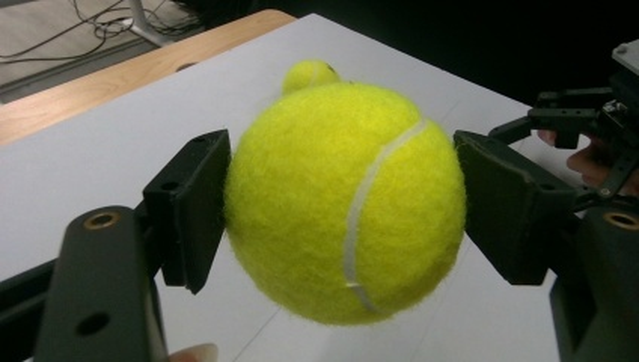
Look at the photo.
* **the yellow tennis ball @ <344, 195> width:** 5.4 cm
